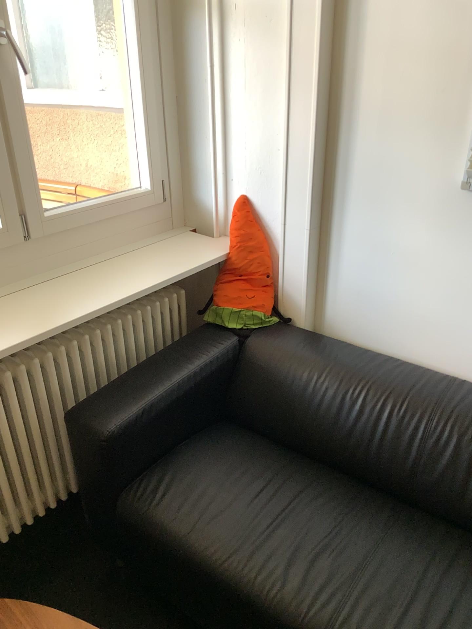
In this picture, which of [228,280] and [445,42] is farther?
[228,280]

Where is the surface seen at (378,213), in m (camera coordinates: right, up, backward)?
(0.47, 0.31, -1.70)

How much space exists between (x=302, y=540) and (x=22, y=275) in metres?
1.21

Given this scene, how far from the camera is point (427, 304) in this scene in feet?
5.57

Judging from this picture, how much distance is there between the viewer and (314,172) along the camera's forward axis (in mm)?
1766

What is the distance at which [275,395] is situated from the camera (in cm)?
180

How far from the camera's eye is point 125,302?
1702 mm

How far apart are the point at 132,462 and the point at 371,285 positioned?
3.25ft

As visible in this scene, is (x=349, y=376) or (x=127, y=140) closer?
(x=349, y=376)

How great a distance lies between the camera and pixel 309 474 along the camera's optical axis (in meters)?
1.67

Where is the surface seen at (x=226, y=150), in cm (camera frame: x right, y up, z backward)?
(-3, 60, -199)

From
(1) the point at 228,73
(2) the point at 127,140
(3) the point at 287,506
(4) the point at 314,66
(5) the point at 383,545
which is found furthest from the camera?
(2) the point at 127,140

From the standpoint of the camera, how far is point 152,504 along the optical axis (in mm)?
1537

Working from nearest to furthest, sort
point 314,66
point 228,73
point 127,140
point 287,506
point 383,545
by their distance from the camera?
point 383,545
point 287,506
point 314,66
point 228,73
point 127,140

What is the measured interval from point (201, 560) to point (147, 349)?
857mm

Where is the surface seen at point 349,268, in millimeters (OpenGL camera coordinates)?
(406, 142, -1851)

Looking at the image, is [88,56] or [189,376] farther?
[88,56]

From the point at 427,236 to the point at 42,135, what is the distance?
73.4 inches

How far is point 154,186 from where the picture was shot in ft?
7.08

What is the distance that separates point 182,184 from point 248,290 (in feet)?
1.84

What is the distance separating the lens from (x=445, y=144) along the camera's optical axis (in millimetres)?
1484

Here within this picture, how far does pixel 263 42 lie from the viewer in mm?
1727

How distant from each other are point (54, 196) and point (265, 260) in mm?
1450
